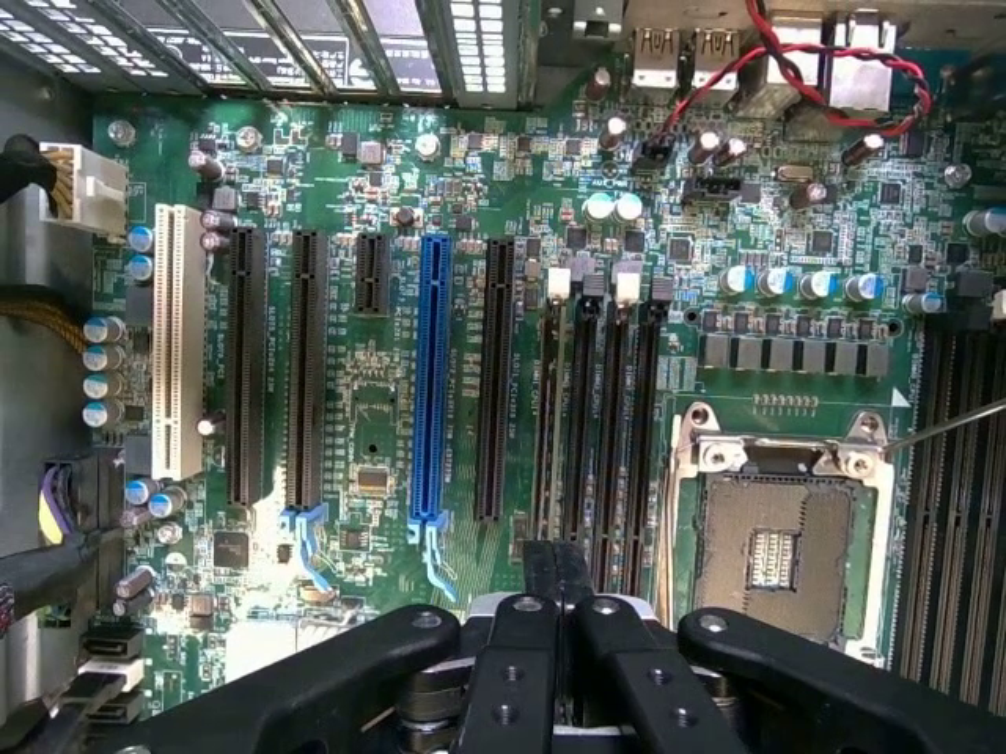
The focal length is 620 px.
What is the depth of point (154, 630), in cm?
20.9
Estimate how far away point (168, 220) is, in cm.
18.4
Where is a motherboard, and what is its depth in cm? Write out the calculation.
Position in the image: (428, 341)
Edge pixels: (104, 403), (922, 351)
Size in pixels = sqrt((922 - 104)^2 + (403 - 351)^2) = 820 px
True size: about 26.6 cm
Distance = focal length * true size / size in pixels = 620 * 26.6 / 820 = 20.1 cm
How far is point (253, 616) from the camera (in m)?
0.209
